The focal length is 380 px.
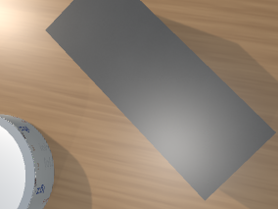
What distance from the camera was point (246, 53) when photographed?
251mm

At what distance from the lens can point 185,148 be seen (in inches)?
7.49

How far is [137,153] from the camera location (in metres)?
0.264

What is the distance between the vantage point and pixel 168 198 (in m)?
0.255

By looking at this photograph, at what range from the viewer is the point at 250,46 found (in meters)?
0.251

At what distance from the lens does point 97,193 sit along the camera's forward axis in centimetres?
26.8

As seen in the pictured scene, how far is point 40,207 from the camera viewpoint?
26.7cm
